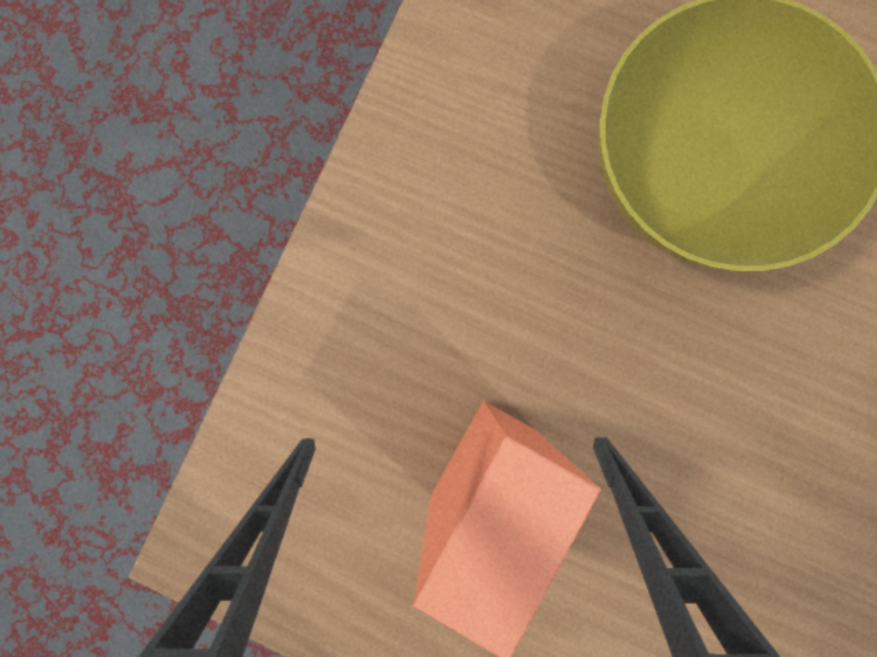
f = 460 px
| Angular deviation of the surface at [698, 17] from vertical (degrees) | 13° |
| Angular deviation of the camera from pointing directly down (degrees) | 4° |
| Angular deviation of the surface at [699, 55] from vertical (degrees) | 33° |
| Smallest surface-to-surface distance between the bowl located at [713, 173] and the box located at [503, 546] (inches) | 5.1 inches |
